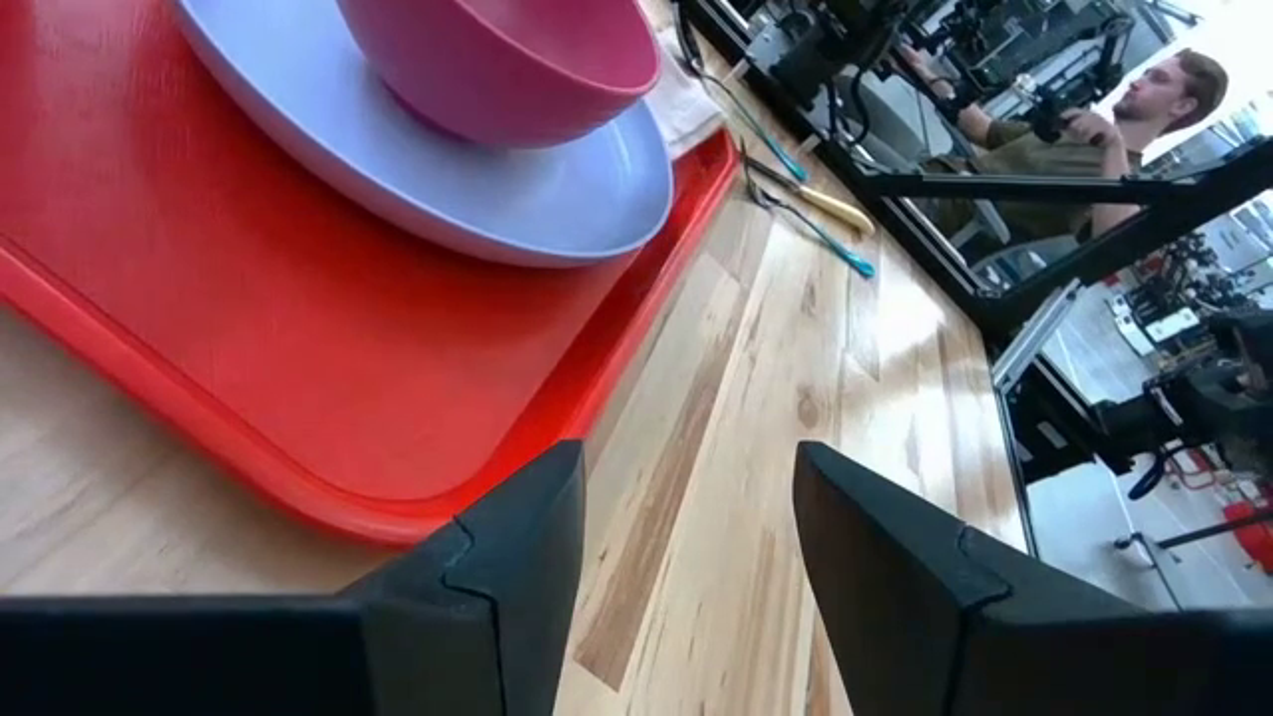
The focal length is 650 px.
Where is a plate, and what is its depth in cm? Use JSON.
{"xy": [563, 205], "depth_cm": 32.6}
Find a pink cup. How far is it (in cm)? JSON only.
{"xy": [520, 70], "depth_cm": 23.0}
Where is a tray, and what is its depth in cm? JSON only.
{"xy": [372, 366], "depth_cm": 21.8}
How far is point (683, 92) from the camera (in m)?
0.493
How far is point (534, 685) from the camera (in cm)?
7.4
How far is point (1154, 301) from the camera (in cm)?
429.0
